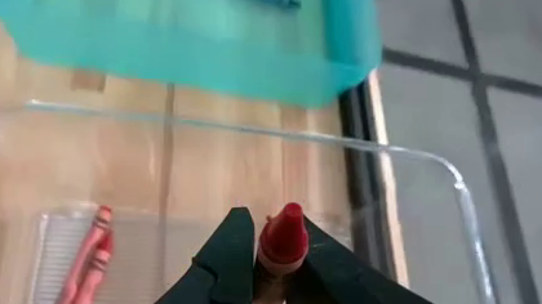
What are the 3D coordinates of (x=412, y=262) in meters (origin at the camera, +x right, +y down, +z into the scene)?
(0.101, 0.080, 0.307)

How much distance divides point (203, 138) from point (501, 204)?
152.7 centimetres

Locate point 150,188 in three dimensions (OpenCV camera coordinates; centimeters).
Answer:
(-8.0, 2.4, 27.2)

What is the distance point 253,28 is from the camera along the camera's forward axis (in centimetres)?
35.8

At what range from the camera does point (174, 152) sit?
0.946 feet

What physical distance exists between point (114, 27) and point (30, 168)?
10.2cm

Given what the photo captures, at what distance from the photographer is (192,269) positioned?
7.1 centimetres

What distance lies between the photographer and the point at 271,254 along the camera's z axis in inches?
3.12

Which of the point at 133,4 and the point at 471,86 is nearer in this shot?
the point at 133,4

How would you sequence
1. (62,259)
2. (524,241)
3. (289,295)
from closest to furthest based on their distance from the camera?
(289,295) < (62,259) < (524,241)

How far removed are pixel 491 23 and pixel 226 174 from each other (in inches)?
81.18

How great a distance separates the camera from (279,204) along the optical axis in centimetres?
30.0

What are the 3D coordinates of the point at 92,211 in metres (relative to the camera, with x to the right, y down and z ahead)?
(-0.112, 0.038, 0.253)

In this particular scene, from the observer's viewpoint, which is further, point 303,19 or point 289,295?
point 303,19

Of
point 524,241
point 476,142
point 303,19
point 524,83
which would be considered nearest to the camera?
point 303,19

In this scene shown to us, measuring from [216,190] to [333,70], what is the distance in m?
0.114

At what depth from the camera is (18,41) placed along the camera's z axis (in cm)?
26.2

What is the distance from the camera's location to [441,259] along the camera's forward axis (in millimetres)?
321

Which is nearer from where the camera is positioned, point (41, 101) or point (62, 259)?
point (62, 259)

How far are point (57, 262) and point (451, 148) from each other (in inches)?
61.15

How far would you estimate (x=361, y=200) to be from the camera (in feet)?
1.049

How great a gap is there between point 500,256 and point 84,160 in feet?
4.978

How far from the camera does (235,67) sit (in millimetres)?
288
